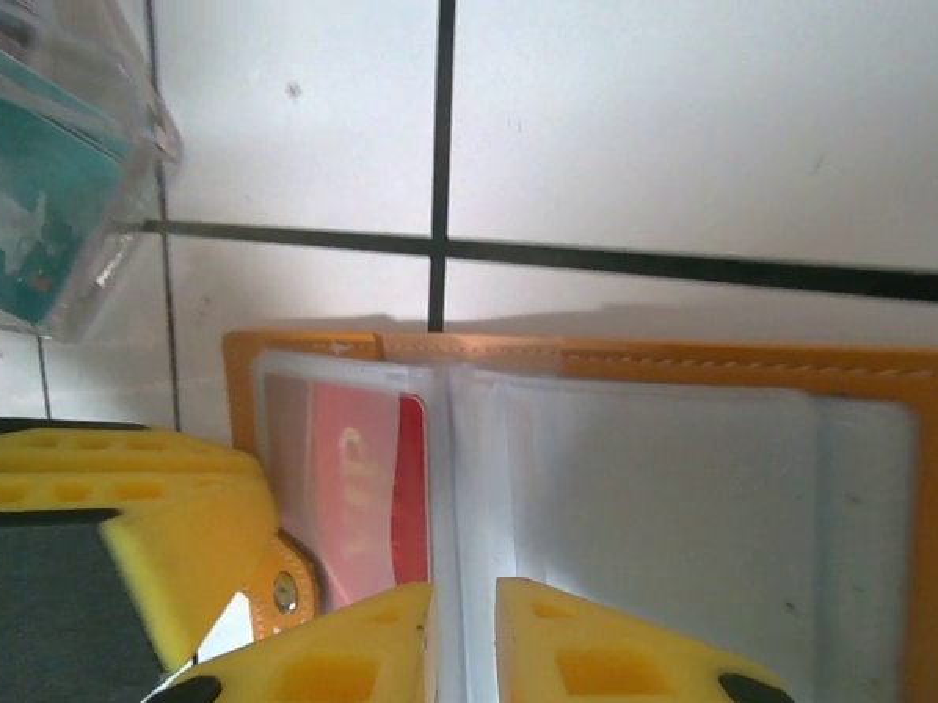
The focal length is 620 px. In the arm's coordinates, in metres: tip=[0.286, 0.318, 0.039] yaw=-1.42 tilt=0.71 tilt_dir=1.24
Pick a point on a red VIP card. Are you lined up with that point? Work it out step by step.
Red VIP card: at (367, 490)
Where the gripper would land, going straight down: (530, 566)
Offset right in the picture ≈ -0.038 m
Offset up in the picture ≈ 0.007 m
Picture right, in the arm's axes = (cos(yaw), sin(yaw)) = (cos(-1.42), sin(-1.42)) = (0.150, -0.989)
Picture up, in the arm's axes = (-sin(yaw), cos(yaw)) = (0.989, 0.150)
Move = offset right × picture right + offset up × picture up = -0.038 × (0.150, -0.989) + 0.007 × (0.989, 0.150) = (0.001, 0.039) m
Goal = tip + move = (0.286, 0.318) + (0.001, 0.039) = (0.287, 0.357) m
Length of the move = √(0.001² + 0.039²) = 0.039 m
Lined up (within 0.02 m)? 0.039 ≥ 0.02, so no
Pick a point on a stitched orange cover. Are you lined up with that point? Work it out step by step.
Stitched orange cover: at (912, 377)
Where the gripper would land, going straight down: (530, 566)
Offset right in the picture ≈ 0.051 m
Offset up in the picture ≈ 0.036 m
Picture right, in the arm's axes = (cos(yaw), sin(yaw)) = (cos(-1.42), sin(-1.42)) = (0.150, -0.989)
Picture up, in the arm's axes = (-sin(yaw), cos(yaw)) = (0.989, 0.150)
Move = offset right × picture right + offset up × picture up = 0.051 × (0.150, -0.989) + 0.036 × (0.989, 0.150) = (0.043, -0.045) m
Goal = tip + move = (0.286, 0.318) + (0.043, -0.045) = (0.329, 0.273) m
Length of the move = √(0.043² + (-0.045)²) = 0.062 m
Lined up (within 0.02 m)? 0.062 ≥ 0.02, so no
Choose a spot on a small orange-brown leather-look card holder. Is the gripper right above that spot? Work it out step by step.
Small orange-brown leather-look card holder: at (752, 498)
Where the gripper would land, going straight down: (530, 566)
Offset right in the picture ≈ 0.034 m
Offset up in the picture ≈ 0.019 m
Picture right, in the arm's axes = (cos(yaw), sin(yaw)) = (cos(-1.42), sin(-1.42)) = (0.150, -0.989)
Picture up, in the arm's axes = (-sin(yaw), cos(yaw)) = (0.989, 0.150)
Move = offset right × picture right + offset up × picture up = 0.034 × (0.150, -0.989) + 0.019 × (0.989, 0.150) = (0.024, -0.031) m
Goal = tip + move = (0.286, 0.318) + (0.024, -0.031) = (0.310, 0.287) m
Length of the move = √(0.024² + (-0.031)²) = 0.039 m
Lined up (within 0.02 m)? 0.039 ≥ 0.02, so no
